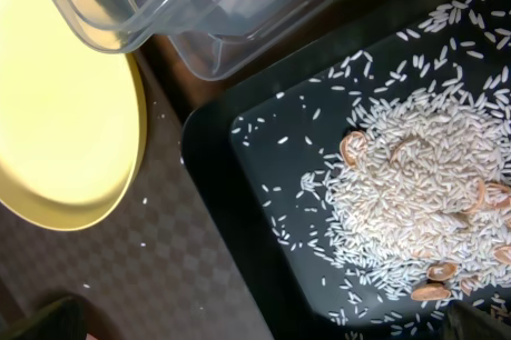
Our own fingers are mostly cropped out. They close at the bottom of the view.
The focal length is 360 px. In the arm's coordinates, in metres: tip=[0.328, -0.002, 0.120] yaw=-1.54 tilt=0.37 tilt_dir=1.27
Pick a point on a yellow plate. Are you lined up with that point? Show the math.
Yellow plate: pixel (45, 100)
Where the gripper would land: (335, 196)
Error right in the image ~ -0.218 m
Error up in the image ~ 0.049 m
Image right, in the arm's axes = (cos(yaw), sin(yaw)) = (cos(-1.54), sin(-1.54)) = (0.031, -1.000)
Image up, in the arm's axes = (-sin(yaw), cos(yaw)) = (1.000, 0.031)
Move = error right * image right + error up * image up = -0.218 * (0.031, -1.000) + 0.049 * (1.000, 0.031) = (0.042, 0.220) m
Goal = tip + move = (0.328, -0.002) + (0.042, 0.220) = (0.370, 0.218) m
Distance to move = sqrt(0.042**2 + 0.220**2) = 0.224 m
Lined up (within 0.02 m)? 0.224 >= 0.02, so no
